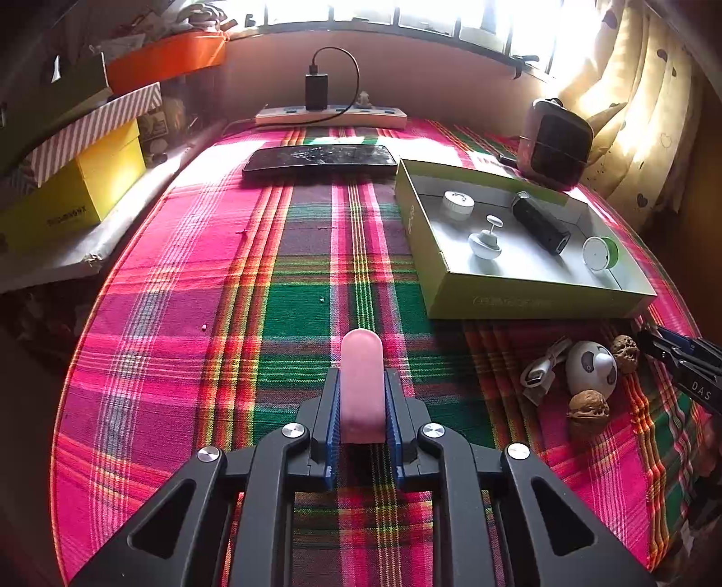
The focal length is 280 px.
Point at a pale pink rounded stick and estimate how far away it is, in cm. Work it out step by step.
Position in the image: (361, 356)
Opposite edges: (340, 387), (384, 385)
Apparent size = sqrt((384 - 340)^2 + (387 - 385)^2) = 44 px
Actual size ≈ 1.7 cm
Depth = focal length * actual size / apparent size = 280 * 1.7 / 44 = 10.8 cm
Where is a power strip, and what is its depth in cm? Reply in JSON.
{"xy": [329, 118], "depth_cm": 37.7}
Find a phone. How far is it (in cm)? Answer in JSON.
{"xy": [320, 160], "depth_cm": 25.6}
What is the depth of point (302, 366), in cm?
13.3
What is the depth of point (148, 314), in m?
0.142
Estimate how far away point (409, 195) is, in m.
0.185
